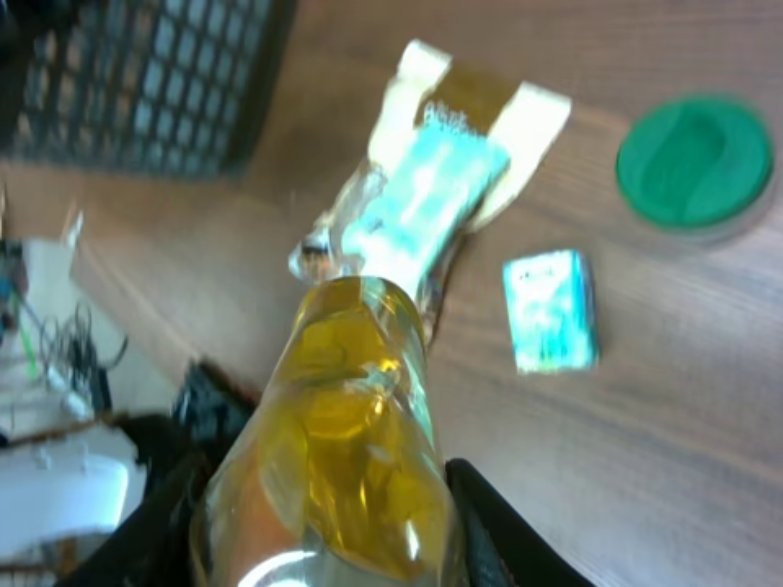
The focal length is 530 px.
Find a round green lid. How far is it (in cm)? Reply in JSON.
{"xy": [695, 157], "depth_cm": 25.4}
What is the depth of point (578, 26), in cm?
37.6
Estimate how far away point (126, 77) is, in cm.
45.5
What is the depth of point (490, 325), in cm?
40.7
